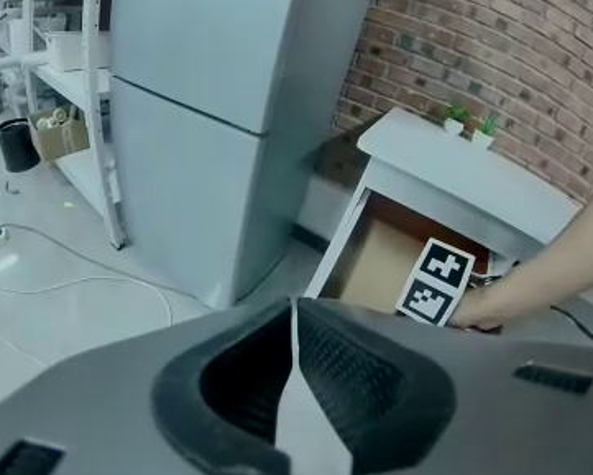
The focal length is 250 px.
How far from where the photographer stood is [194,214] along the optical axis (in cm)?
58.3

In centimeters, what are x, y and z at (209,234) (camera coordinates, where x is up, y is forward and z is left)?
(0.4, 60.0, 21.6)

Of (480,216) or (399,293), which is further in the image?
(399,293)

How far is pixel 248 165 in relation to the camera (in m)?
0.43

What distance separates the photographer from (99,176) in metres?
0.66

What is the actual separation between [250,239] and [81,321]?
0.66 metres

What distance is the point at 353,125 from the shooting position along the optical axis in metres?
0.87

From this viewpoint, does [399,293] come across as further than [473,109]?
No

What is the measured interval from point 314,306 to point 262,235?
0.60 m

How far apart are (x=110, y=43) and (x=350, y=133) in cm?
84.5

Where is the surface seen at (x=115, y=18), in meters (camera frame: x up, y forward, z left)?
(0.495, 0.355, 0.437)

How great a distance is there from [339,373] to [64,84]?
3.422ft

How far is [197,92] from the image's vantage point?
0.38 meters

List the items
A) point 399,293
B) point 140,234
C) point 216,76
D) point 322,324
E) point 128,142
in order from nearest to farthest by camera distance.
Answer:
point 322,324 → point 216,76 → point 399,293 → point 128,142 → point 140,234

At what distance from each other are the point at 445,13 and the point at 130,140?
3.410ft

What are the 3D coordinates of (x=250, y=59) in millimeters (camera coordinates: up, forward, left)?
(270, 312, 71)

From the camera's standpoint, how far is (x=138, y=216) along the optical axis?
742 millimetres

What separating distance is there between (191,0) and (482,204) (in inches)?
22.68

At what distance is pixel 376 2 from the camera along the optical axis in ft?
1.88

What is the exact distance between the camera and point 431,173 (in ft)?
1.11

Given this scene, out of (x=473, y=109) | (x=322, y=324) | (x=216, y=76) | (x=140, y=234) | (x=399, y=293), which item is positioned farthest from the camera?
(x=140, y=234)

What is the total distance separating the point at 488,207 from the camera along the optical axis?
31.0 centimetres

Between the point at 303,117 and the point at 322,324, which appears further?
the point at 303,117
